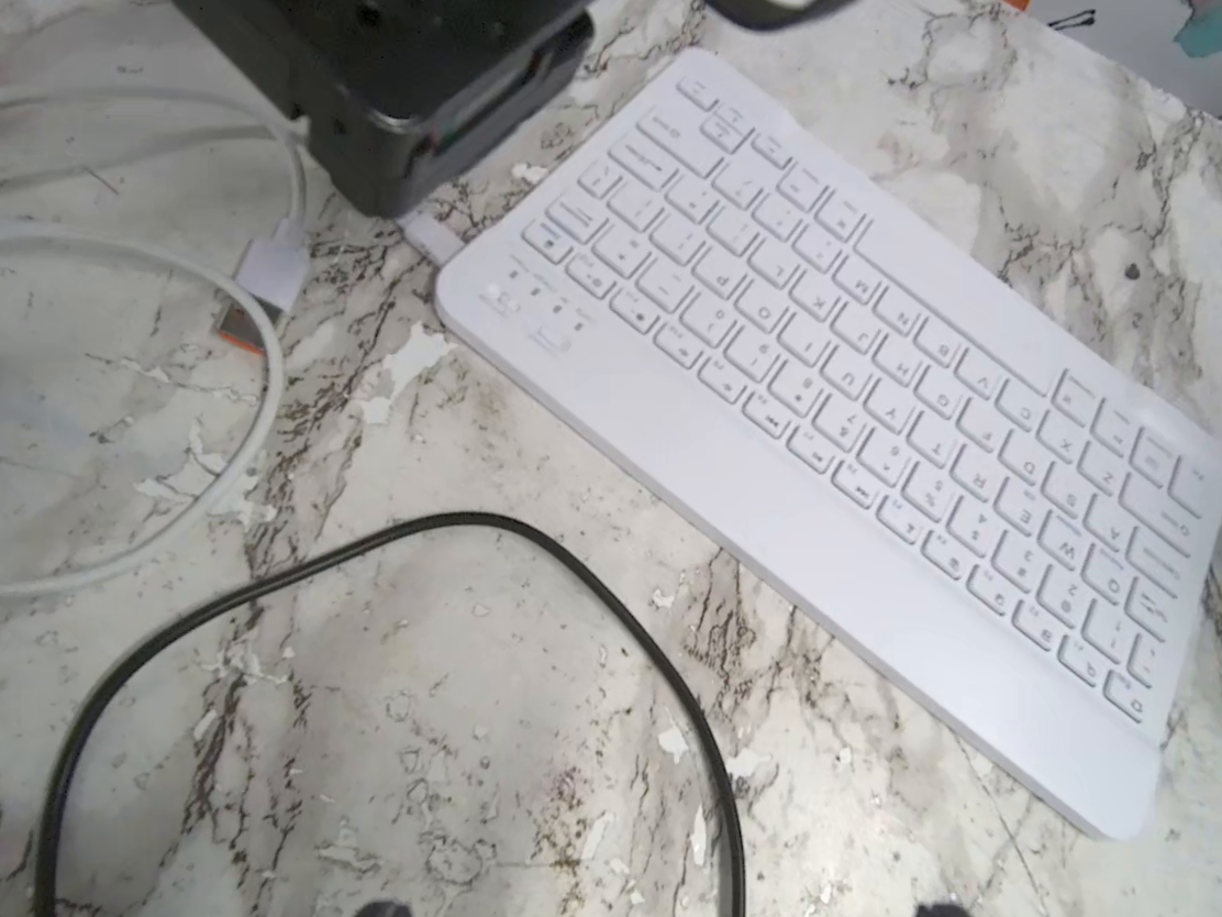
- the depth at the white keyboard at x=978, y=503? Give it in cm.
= 23.6
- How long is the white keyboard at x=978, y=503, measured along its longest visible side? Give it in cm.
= 24.9
